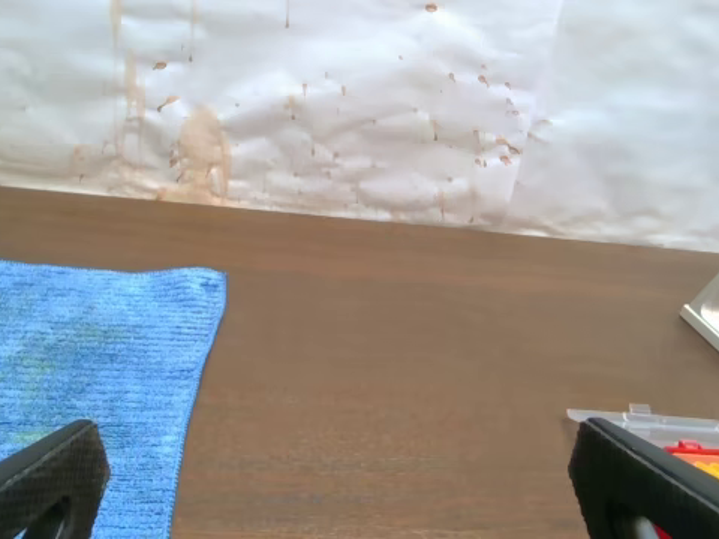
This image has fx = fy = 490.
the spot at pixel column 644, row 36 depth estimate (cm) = 57.2
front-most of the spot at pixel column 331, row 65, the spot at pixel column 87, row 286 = spot at pixel column 87, row 286
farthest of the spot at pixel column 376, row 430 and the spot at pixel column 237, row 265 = spot at pixel column 237, row 265
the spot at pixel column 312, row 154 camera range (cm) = 59.3
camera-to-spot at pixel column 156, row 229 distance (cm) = 52.6
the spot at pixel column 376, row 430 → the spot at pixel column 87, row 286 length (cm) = 28.1
